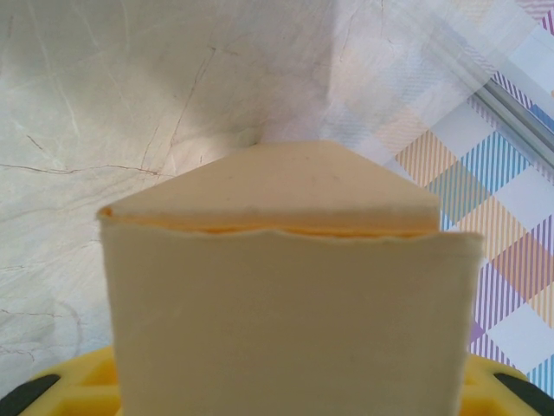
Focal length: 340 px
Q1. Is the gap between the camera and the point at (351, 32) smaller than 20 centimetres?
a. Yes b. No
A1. a

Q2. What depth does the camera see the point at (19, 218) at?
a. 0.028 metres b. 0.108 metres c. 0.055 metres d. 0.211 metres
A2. b

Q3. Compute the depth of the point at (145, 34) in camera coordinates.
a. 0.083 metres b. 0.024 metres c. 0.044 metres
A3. a

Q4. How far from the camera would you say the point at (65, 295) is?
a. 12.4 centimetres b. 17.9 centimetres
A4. b

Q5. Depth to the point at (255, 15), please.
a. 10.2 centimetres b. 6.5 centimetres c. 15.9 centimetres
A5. a

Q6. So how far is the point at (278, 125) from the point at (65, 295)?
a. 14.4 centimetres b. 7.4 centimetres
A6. a

